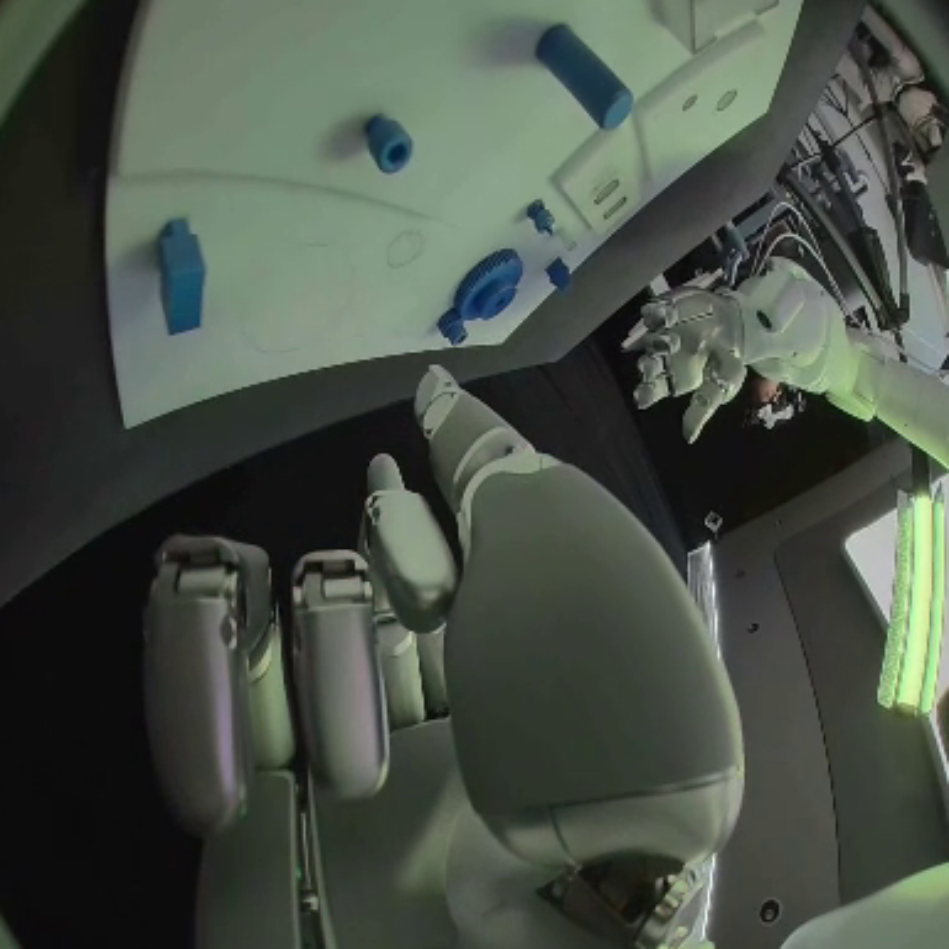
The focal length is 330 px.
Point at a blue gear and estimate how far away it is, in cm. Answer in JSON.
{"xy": [491, 282], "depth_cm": 22.5}
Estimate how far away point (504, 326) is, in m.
0.361
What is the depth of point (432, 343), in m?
0.288
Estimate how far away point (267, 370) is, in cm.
16.8
